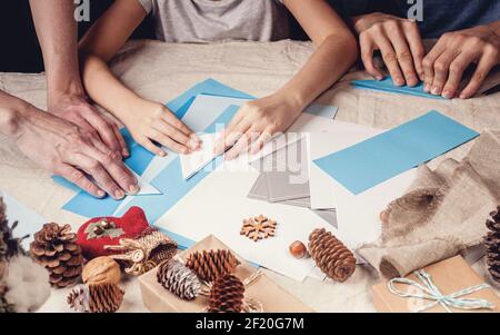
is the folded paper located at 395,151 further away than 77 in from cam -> No
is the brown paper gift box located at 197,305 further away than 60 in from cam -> No
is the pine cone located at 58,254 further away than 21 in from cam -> Yes
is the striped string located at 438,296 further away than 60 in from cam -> No
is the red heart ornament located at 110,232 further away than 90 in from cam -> No
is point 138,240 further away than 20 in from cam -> Yes
